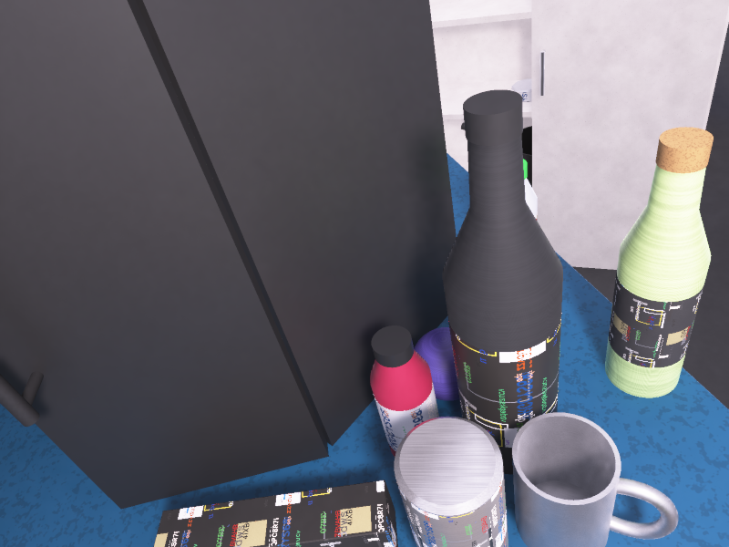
### distance camera the spot at x=349, y=158
Answer in cm.
39.3

### The bottle at x=662, y=271 is it farther from camera than the can at x=452, y=484?
yes

### Of the two, the spot at x=186, y=134 and the spot at x=547, y=479, which one is farther back?
spot at x=547, y=479

### Guess how far the spot at x=396, y=277 is from the lens. Answer in cm.
48.8

